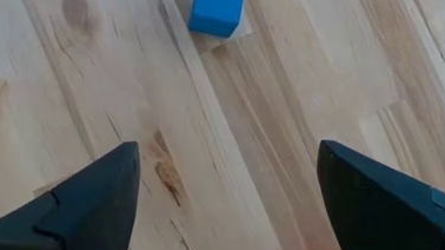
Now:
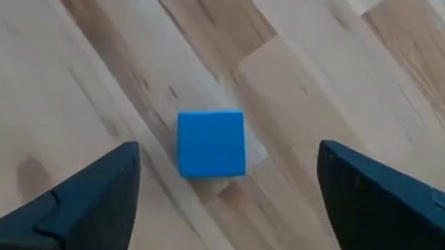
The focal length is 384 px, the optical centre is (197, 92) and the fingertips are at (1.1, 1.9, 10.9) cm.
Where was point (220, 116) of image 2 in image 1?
out of view
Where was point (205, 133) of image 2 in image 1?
out of view
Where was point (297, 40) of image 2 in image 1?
out of view
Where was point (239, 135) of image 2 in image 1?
[239, 3]
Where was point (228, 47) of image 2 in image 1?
out of view
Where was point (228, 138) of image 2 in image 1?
[231, 3]
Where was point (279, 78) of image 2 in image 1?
out of view
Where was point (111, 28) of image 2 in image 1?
out of view
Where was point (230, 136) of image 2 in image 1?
[232, 2]
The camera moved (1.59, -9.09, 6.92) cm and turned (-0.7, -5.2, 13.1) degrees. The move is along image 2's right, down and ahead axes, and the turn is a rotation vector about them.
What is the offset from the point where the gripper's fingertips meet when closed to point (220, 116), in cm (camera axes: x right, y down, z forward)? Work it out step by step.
Same point in image 1: out of view, so can't triangulate
Depth ≈ 17.7 cm
Right of the camera = (x - centre x) · depth / focal length = (220 - 197) · 17.7 / 384 = 1.1 cm
Down from the camera = (y - centre y) · depth / focal length = (116 - 92) · 17.7 / 384 = 1.1 cm
From the fingertips = (right, down, depth) - fingertips = (1.1, 1.1, 17.7) - (1.1, 1.9, 10.9) = (0.0, -0.8, 6.8) cm
Between the fingers? no
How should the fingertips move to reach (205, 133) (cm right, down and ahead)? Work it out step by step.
Same point in image 1: out of view, so can't triangulate
Depth ≈ 17.6 cm
Right of the camera = (x - centre x) · depth / focal length = (205 - 197) · 17.6 / 384 = 0.4 cm
Down from the camera = (y - centre y) · depth / focal length = (133 - 92) · 17.6 / 384 = 1.9 cm
From the fingertips = (right, down, depth) - fingertips = (0.4, 1.9, 17.6) - (1.1, 1.9, 10.9) = (-0.7, 0.0, 6.7) cm
Between the fingers? no
